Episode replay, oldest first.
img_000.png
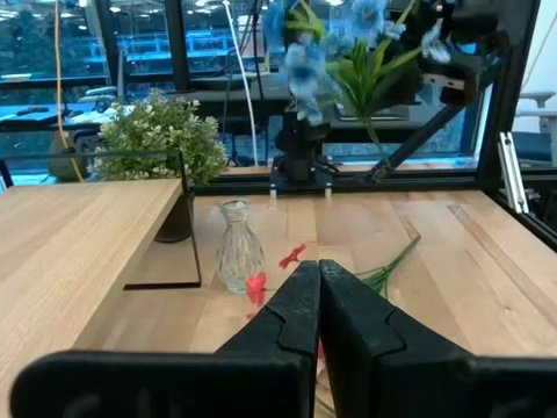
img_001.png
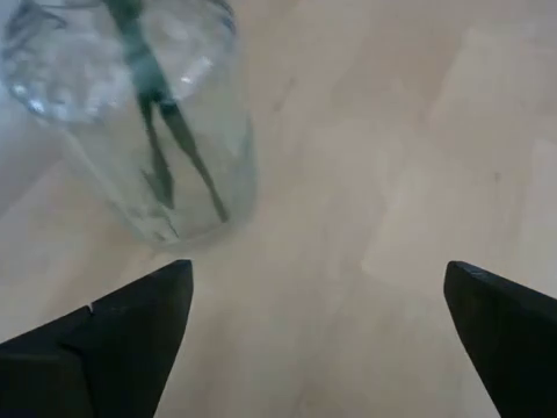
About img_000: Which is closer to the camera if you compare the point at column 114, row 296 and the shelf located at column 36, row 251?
the point at column 114, row 296
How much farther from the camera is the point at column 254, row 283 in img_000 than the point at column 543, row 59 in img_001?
26.2 cm
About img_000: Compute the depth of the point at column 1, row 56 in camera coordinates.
274.4 cm
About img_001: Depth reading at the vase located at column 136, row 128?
9.3 cm
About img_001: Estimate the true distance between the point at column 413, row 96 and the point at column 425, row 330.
11.5 cm
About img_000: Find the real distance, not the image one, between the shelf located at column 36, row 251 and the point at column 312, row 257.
35.2 cm
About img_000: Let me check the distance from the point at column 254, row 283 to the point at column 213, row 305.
5.7 cm
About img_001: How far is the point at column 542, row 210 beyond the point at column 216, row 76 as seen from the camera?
5.9 cm
